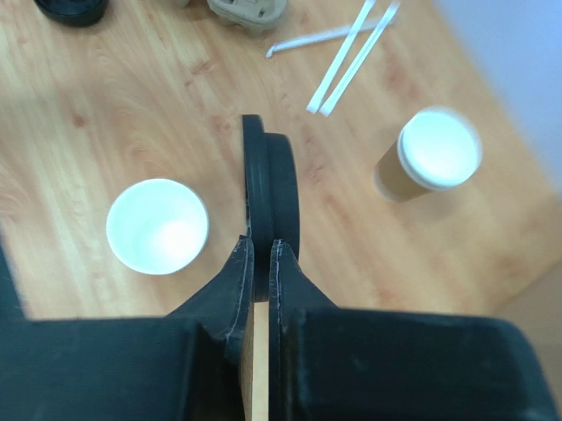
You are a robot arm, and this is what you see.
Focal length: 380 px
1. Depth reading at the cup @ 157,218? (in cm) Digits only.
34.2
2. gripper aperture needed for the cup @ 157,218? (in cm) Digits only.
8.9
